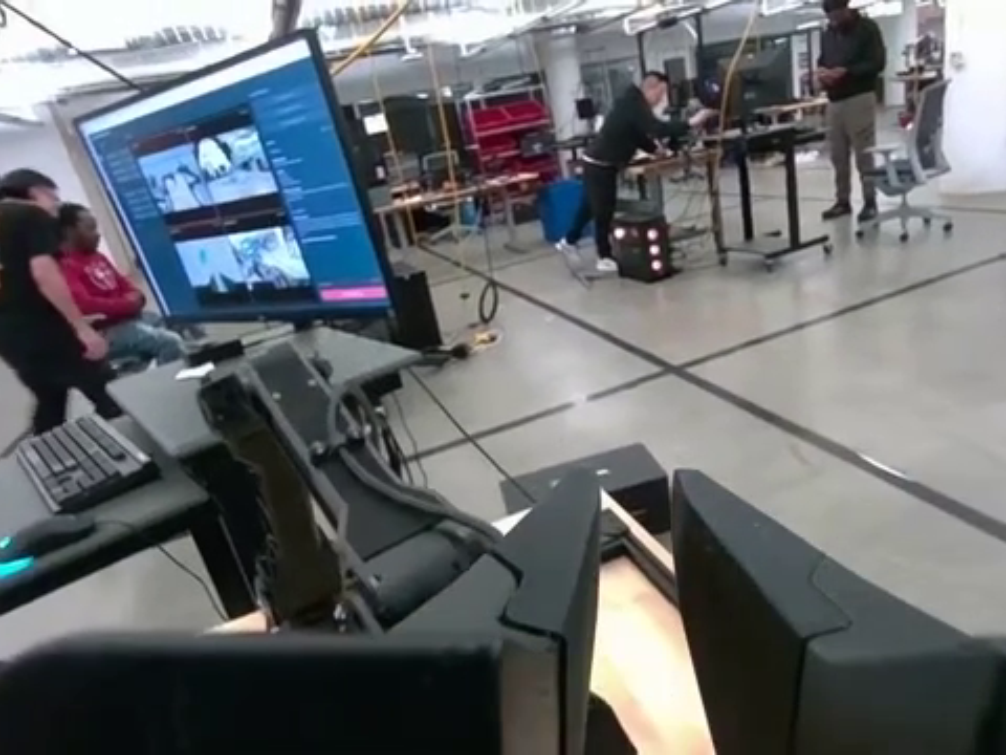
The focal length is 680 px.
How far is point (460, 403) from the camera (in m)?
3.675
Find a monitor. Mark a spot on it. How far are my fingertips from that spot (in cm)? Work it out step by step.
Where the fingertips would meet: pixel (636, 495), depth: about 10.9 cm
Monitor: pixel (219, 156), depth: about 111.5 cm
Ahead = object depth - fingertip depth = 111.5 - 10.9 = 100.6 cm
Right of the fingertips: about -59.0 cm
Down from the fingertips: about -38.5 cm
Straight-line distance = sqrt(ahead^2 + right^2 + down^2) = sqrt(100.6^2 + (-59.0)^2 + (-38.5)^2) = 122.8 cm
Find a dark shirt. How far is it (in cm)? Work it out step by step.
Pixel: (851, 42)
Edges: (818, 65), (882, 47)
Size in pixels = sqrt((882 - 818)^2 + (65 - 47)^2) = 66 px
Real size: about 47.8 cm
Depth = focal length * real size / size in pixels = 680 * 47.8 / 66 = 492.5 cm
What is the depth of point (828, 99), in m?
5.105
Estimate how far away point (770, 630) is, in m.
0.065
